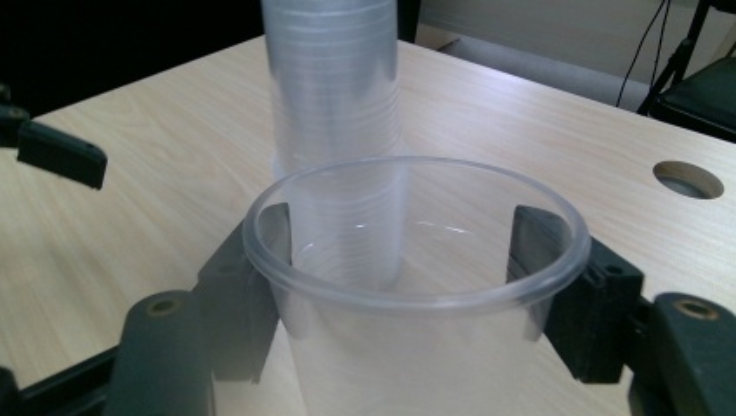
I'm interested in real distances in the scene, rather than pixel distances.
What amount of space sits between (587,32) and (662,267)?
1.365m

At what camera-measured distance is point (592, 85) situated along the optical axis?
1.374m

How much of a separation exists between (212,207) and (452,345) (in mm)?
276

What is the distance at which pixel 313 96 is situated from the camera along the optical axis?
0.479 ft

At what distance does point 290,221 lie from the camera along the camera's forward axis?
115 mm

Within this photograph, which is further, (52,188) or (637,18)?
(637,18)

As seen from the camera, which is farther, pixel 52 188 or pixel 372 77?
pixel 52 188

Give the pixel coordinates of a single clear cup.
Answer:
(417, 234)

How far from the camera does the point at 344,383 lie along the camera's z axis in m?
0.074

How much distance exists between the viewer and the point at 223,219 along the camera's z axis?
0.962ft

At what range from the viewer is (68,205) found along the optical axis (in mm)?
309

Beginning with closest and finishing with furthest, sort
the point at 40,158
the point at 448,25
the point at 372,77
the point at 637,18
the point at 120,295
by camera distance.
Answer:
the point at 372,77 < the point at 40,158 < the point at 120,295 < the point at 637,18 < the point at 448,25

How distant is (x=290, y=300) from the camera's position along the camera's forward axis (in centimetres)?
7.1

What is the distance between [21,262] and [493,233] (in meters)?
0.325

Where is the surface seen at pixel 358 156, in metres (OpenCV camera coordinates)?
(-0.003, -0.022, 0.160)

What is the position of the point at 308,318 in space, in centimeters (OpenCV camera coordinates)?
(-1.1, 2.0, 7.0)

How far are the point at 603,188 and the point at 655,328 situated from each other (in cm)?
28.5

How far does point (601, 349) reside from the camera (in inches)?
2.95
